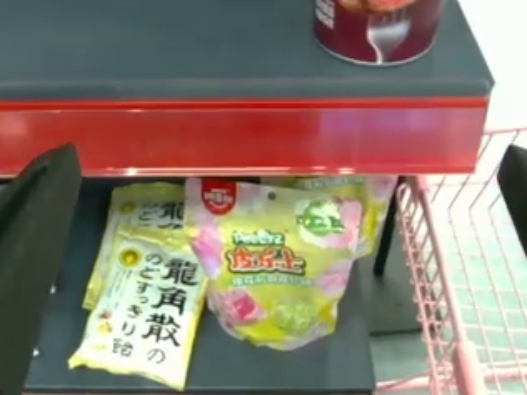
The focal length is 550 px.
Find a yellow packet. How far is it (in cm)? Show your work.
Pixel: (140, 329)
Edges: (126, 374), (155, 242)
Size in the image = sqrt((155 - 126)^2 + (374 - 242)^2) = 135 px
Actual size: about 15.8 cm
Distance from the camera = focal length * actual size / size in the image = 550 * 15.8 / 135 = 64.4 cm
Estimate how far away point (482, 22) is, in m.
1.97
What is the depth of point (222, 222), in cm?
53.2
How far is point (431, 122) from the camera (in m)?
0.27
